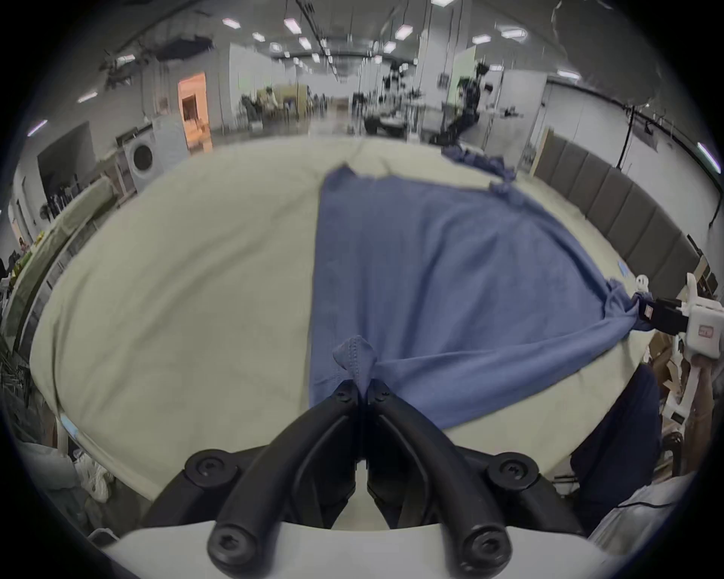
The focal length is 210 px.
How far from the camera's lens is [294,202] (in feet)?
1.006

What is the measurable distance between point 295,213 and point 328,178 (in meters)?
0.131

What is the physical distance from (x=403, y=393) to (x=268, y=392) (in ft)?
0.306

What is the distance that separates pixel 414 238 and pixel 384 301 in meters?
0.112

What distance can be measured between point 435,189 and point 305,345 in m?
0.388

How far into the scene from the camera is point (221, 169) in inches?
17.77

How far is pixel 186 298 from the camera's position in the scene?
0.172m

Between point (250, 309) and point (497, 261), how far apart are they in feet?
0.975

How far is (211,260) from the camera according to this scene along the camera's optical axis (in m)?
0.211

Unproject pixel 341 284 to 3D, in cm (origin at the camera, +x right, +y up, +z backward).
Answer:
(-1.9, 0.6, -20.0)

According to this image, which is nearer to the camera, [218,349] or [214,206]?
[218,349]

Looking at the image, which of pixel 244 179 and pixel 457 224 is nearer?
pixel 457 224

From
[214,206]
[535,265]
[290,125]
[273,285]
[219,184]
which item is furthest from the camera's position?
[290,125]

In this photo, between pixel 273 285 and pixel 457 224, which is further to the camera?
pixel 457 224

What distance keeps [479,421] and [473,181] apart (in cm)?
60.9

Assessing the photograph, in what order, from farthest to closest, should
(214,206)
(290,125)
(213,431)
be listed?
(290,125), (214,206), (213,431)

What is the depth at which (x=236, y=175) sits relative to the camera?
15.96 inches

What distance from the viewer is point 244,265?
0.688ft

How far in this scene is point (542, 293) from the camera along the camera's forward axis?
0.720ft

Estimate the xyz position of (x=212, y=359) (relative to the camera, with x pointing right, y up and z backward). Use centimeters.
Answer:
(-11.9, -5.5, -13.9)

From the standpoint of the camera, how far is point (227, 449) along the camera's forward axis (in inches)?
3.85

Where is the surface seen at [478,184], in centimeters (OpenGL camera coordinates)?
(32.2, 29.2, -48.9)

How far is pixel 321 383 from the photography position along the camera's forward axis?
13.8 cm
